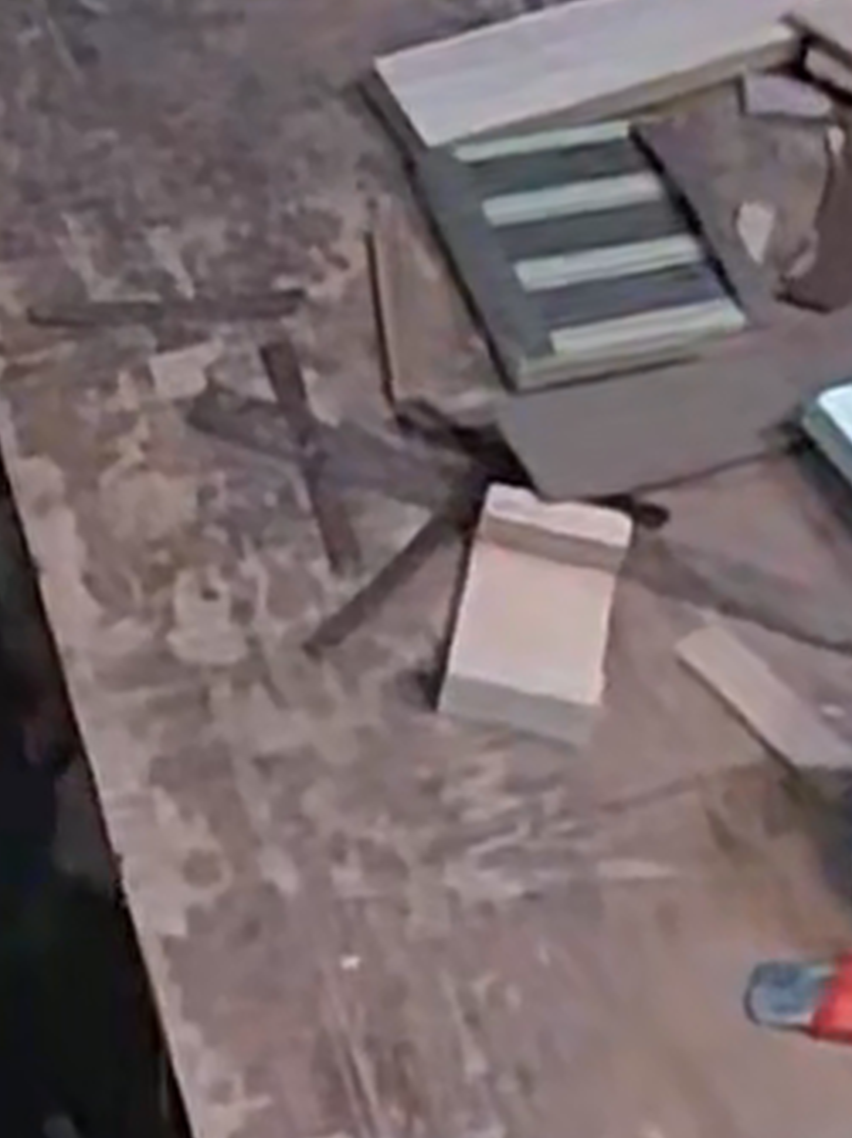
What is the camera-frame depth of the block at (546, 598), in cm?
68.7
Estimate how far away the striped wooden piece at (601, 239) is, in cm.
80.7
